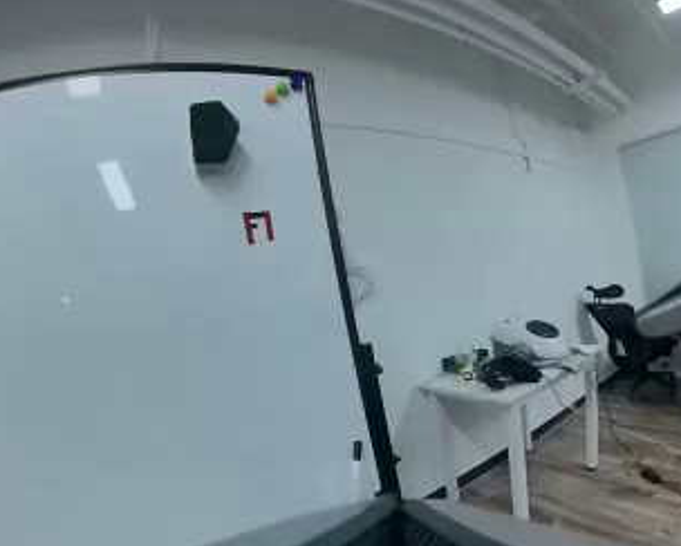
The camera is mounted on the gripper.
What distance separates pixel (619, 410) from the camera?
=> 199.7 centimetres
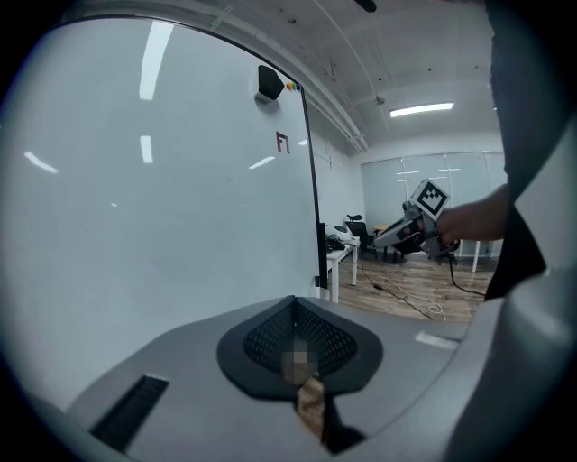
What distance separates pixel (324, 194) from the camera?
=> 218.8 centimetres
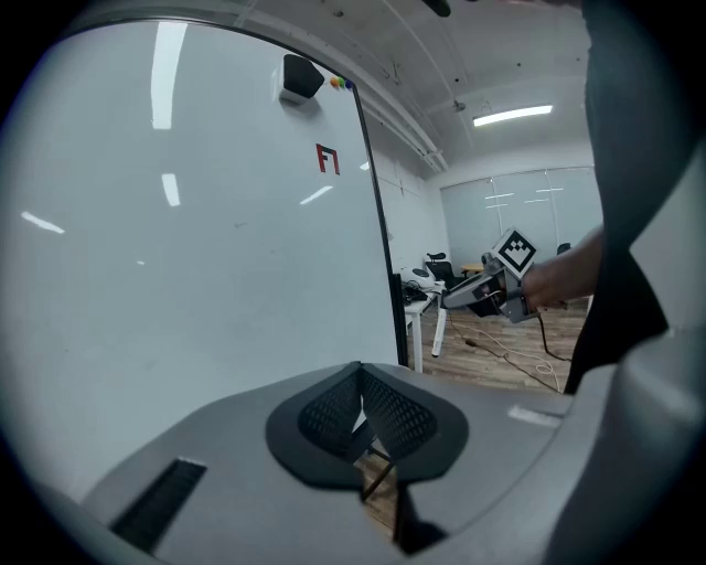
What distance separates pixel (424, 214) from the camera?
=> 277.3 centimetres
